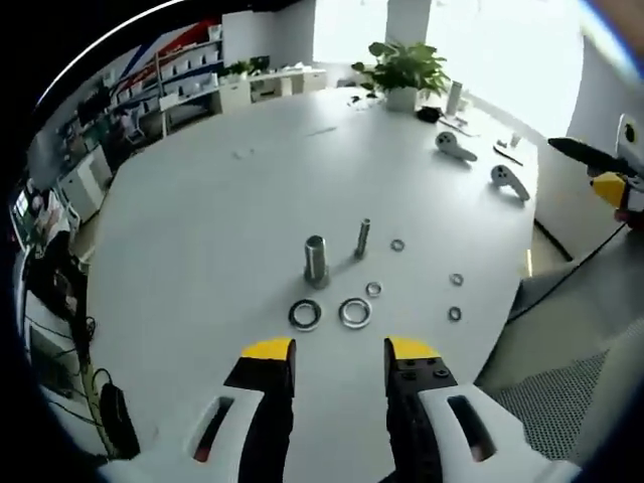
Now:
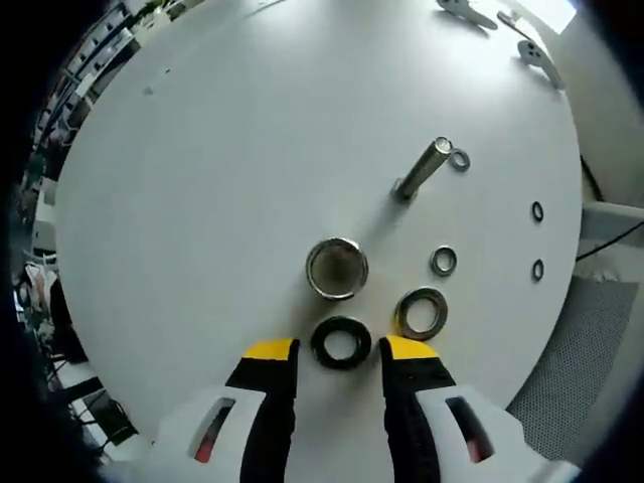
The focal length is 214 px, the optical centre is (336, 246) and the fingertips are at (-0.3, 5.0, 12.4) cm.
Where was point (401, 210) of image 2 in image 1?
[355, 263]
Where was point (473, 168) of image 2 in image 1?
[406, 250]
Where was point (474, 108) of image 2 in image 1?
[432, 214]
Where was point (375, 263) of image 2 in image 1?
[334, 283]
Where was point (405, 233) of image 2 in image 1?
[354, 273]
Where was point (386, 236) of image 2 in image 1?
[344, 273]
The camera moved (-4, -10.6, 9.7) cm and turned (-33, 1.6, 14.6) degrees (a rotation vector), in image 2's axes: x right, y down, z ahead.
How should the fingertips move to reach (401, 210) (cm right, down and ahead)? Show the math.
Match in image 1: (355, 263)
Lens distortion: small
Corrected for the turn = (355, 263) rotated by (33, -1.6, -14.6) degrees = (338, 126)
Parallax in y = 126 - 210 = -84 px
Pixels from centre = 126 - 246 = -120 px
Depth = (focal length * move down - pixels from centre * move ahead) / parallax = (214 * (-10.6) - (-120) * 9.7) / (-84) = (-2268.4 - (-1164)) / (-84) = -1104.4 / (-84) = 13.1 cm
Right of the camera ≈ 4.2 cm
Down from the camera ≈ -2.3 cm
From the fingertips = (right, down, depth) - fingertips = (4.2, -2.3, 13.1) - (-0.3, 5.0, 12.4) = (4.5, -7.3, 0.7) cm
Between the fingers? no
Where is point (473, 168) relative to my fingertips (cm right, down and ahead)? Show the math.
Match in image 1: (406, 250)
Lens distortion: too large to triangulate
Depth by eye ≈ 13.5 cm
Right of the camera ≈ 10.7 cm
Down from the camera ≈ -6.2 cm
From the fingertips = (right, down, depth) - fingertips = (10.7, -6.2, 13.5) - (-0.3, 5.0, 12.4) = (11.0, -11.2, 1.1) cm
Between the fingers? no
